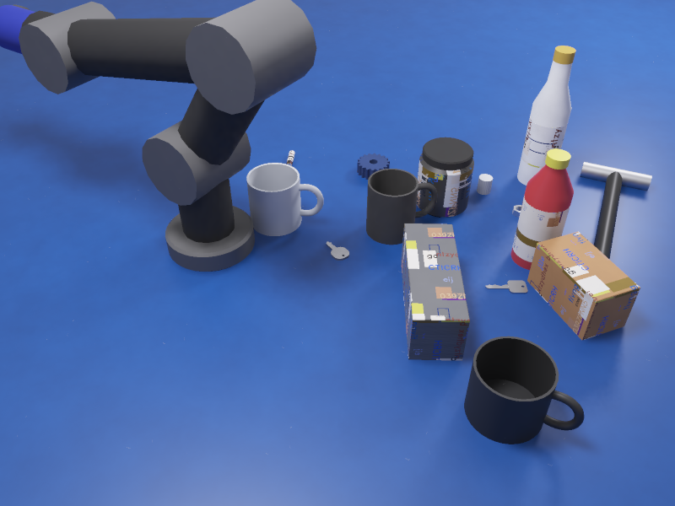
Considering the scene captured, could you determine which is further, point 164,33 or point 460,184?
point 460,184

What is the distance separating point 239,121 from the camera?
2.484 ft

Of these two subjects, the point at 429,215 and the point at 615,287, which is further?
the point at 429,215

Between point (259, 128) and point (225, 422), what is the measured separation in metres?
0.68

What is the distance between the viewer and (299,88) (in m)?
1.38

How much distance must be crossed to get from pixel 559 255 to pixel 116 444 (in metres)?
0.59

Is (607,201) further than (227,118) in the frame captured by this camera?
Yes

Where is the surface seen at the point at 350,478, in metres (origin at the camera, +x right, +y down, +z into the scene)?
(0.014, 0.238, 0.673)

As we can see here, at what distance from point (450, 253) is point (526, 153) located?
32.3 centimetres

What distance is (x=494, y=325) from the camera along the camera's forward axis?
843mm

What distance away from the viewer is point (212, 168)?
2.719 feet

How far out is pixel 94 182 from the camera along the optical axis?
3.607 ft

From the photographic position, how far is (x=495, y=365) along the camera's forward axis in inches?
29.62

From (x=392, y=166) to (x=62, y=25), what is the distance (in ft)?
1.86

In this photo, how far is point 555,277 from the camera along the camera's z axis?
2.763 feet

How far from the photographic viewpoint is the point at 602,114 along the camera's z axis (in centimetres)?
129.0

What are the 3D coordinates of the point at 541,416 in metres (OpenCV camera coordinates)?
(0.219, 0.175, 0.686)
